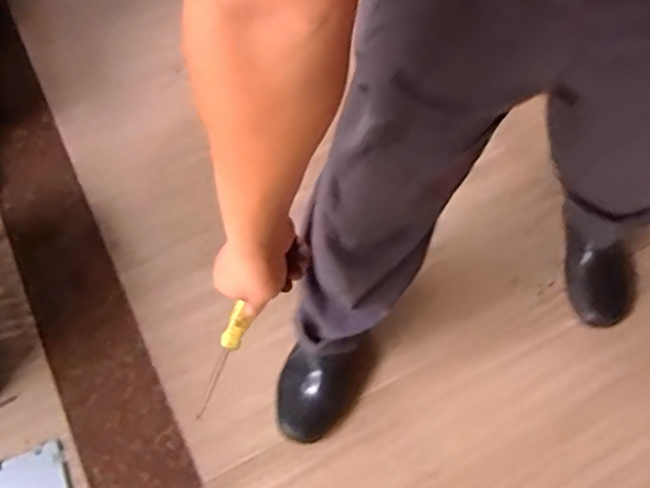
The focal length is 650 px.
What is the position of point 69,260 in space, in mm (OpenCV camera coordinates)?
(-451, 29, 1133)

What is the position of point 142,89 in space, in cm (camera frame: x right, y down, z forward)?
(-39.4, -33.3, 136.9)

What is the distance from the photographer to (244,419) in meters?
1.030

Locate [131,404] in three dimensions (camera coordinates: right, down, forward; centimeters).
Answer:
(-31.0, 25.6, 103.8)

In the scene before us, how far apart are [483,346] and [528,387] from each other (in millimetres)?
94

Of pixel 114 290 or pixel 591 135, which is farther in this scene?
pixel 114 290

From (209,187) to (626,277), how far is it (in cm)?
77.4

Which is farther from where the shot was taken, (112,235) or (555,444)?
(112,235)

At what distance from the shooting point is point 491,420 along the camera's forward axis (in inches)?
41.47

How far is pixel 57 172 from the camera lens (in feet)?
4.163

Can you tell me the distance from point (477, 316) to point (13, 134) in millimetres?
980

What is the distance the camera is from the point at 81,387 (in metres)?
1.040

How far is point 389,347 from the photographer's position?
42.72 inches

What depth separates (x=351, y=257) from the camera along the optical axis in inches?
30.31

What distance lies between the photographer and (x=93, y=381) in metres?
1.047

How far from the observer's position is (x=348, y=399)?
104.0 centimetres

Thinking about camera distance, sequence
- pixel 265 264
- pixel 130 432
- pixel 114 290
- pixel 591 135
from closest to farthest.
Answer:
pixel 265 264 → pixel 591 135 → pixel 130 432 → pixel 114 290

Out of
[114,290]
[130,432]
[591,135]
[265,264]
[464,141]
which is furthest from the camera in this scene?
[114,290]

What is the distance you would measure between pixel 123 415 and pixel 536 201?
2.693ft

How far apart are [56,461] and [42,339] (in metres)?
0.194

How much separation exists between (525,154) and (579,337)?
364 millimetres

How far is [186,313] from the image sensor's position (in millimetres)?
1105
